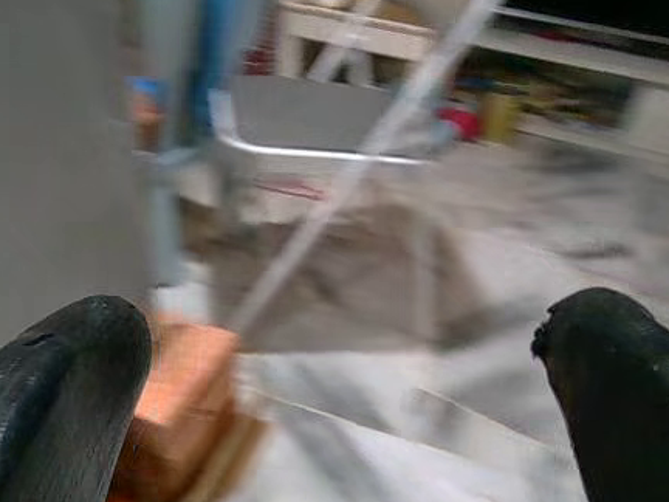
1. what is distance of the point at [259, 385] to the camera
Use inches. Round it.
The camera is 45 in from the point at [259, 385].
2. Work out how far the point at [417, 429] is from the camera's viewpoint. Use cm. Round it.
Depth: 109 cm.
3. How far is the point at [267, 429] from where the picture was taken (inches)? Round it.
Looks like 41 in.
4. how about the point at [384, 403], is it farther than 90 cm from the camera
yes
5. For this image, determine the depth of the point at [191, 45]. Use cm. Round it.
115 cm from the camera.
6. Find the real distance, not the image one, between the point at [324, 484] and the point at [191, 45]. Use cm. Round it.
80 cm or so.
